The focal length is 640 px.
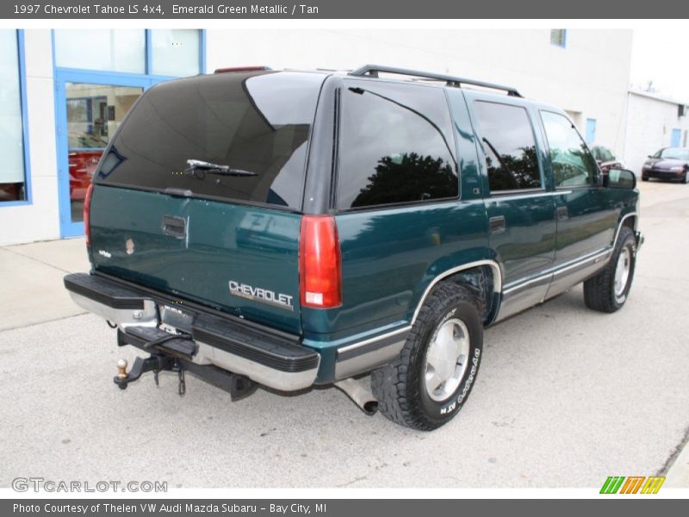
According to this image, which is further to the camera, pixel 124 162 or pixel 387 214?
pixel 124 162

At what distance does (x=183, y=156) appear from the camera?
3512 millimetres

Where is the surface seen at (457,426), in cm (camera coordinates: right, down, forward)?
(69, 102, 388)

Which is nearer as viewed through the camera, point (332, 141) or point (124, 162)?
point (332, 141)

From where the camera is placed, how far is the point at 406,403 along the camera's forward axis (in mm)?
3516

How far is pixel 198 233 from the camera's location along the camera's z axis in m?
3.30

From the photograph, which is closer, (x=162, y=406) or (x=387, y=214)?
(x=387, y=214)

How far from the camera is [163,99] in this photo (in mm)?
3836

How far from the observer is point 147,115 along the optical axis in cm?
385

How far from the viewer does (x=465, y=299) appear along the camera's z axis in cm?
376

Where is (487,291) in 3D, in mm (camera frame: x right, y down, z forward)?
(937, 217, 4176)

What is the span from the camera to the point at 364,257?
3047 millimetres

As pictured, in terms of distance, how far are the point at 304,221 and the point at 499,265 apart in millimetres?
1665

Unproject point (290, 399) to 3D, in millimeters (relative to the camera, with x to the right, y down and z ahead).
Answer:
(-353, 923, 4191)

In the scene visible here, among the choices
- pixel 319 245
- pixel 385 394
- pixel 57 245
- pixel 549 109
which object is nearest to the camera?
pixel 319 245

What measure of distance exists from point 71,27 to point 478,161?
7162 millimetres

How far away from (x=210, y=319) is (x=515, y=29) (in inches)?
729

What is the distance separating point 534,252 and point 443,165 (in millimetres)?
1211

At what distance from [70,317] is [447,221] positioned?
12.4 ft

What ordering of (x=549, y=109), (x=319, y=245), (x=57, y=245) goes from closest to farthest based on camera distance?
(x=319, y=245) → (x=549, y=109) → (x=57, y=245)

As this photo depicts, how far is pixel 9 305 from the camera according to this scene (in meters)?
5.96

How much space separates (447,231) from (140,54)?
7743 mm

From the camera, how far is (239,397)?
3311 millimetres
